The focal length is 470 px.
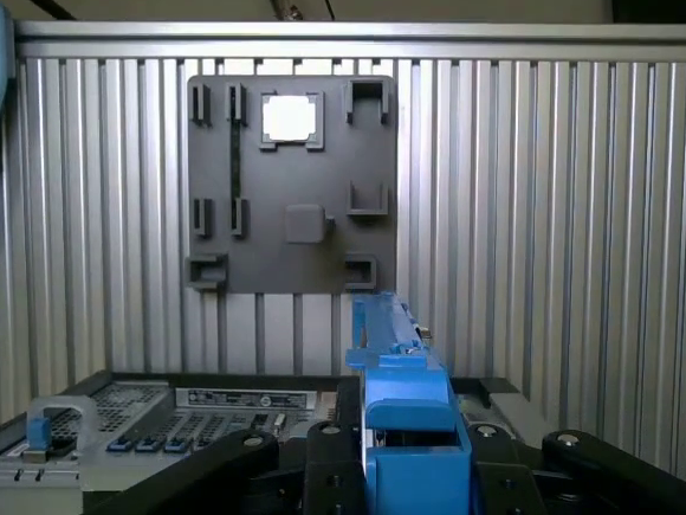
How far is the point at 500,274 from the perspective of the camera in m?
0.478

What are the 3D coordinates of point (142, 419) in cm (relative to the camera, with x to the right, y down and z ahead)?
(-17.0, 13.8, 39.9)

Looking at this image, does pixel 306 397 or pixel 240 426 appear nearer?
pixel 240 426

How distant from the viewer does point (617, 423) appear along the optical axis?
48.4cm

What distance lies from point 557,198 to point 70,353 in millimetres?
530

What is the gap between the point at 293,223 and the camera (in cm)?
33.6

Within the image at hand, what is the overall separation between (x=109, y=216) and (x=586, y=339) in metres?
0.509

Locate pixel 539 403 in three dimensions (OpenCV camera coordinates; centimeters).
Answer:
(20.5, 15.2, 48.0)

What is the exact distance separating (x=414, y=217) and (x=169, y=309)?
270 mm

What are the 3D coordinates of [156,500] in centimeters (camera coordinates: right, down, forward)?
(-3.4, 4.5, 8.6)

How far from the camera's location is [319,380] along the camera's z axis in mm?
468

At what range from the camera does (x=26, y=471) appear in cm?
32.0

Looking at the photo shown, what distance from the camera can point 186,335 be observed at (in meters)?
0.488

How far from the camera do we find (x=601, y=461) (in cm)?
10.1

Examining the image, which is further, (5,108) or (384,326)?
(5,108)

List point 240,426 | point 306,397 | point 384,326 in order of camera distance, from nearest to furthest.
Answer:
point 384,326 → point 240,426 → point 306,397

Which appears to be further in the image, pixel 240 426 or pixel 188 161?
pixel 188 161

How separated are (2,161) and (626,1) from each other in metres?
1.437

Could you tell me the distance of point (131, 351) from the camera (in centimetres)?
49.0

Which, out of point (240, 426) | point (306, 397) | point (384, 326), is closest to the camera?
point (384, 326)

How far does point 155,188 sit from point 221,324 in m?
0.155

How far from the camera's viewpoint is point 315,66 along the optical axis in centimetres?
47.8

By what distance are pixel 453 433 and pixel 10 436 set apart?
367 mm
